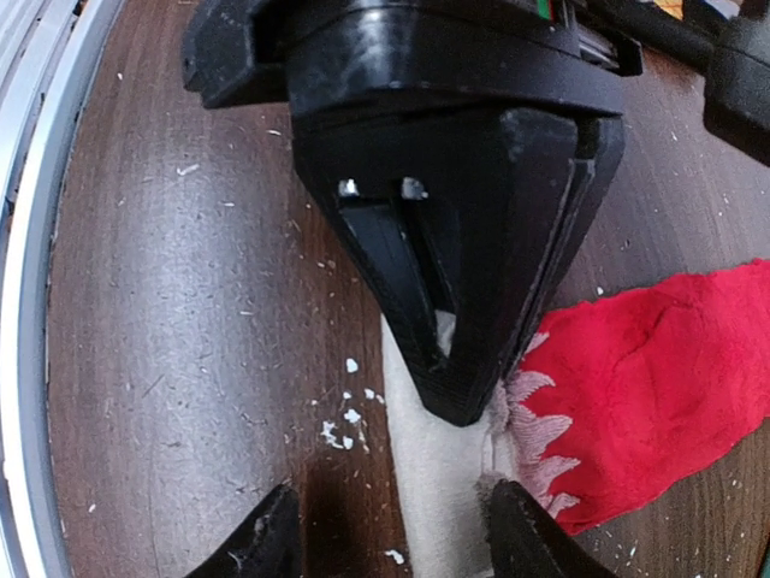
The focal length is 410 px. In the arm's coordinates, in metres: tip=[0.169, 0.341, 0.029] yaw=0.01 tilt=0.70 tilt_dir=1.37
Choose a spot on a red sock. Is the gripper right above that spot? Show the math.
Red sock: at (645, 382)
Where the gripper would land: (395, 503)
Offset right in the image ≈ 0.082 m
Offset up in the image ≈ 0.027 m
Image right, in the arm's axes = (cos(yaw), sin(yaw)) = (cos(0.01), sin(0.01)) = (1.000, 0.010)
Image up, in the arm's axes = (-sin(yaw), cos(yaw)) = (-0.010, 1.000)
Move = offset right · image right + offset up · image up = 0.082 · (1.000, 0.010) + 0.027 · (-0.010, 1.000) = (0.082, 0.028) m
Goal = tip + move = (0.169, 0.341) + (0.082, 0.028) = (0.251, 0.369) m
Length of the move = √(0.082² + 0.028²) = 0.087 m
Lined up (within 0.02 m)? 0.087 ≥ 0.02, so no
